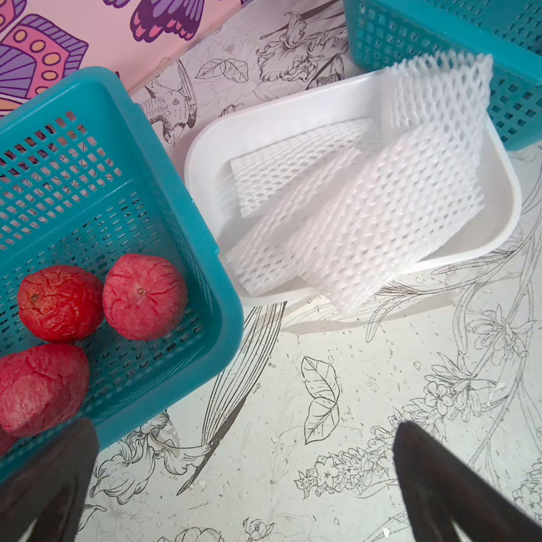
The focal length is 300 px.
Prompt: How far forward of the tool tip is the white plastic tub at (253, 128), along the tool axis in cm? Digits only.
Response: 24.1

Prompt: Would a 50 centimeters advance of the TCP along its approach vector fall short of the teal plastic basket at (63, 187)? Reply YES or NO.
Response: NO

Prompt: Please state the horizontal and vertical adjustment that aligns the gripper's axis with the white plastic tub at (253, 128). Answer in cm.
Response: 0.6 to the right, 6.7 up

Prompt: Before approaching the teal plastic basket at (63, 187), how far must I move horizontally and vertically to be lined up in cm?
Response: 18.7 to the left, 1.5 up

